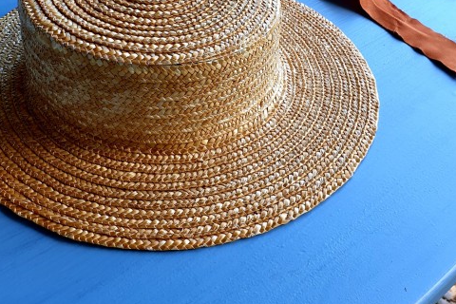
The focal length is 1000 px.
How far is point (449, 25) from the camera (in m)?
0.899
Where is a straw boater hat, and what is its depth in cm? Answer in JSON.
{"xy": [159, 98], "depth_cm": 69.6}
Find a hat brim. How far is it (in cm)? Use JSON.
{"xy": [166, 179], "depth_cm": 70.1}
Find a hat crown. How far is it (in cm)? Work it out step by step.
Position in the image: (150, 41)
Edges: (21, 18), (281, 62)
Span in the image = sqrt((281 - 21)^2 + (62 - 18)^2) = 264 px
Physical span: about 18.9 cm
Distance from the camera = focal length * physical span / span in the image = 1000 * 18.9 / 264 = 71.6 cm
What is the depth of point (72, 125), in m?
0.725
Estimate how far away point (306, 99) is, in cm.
78.1
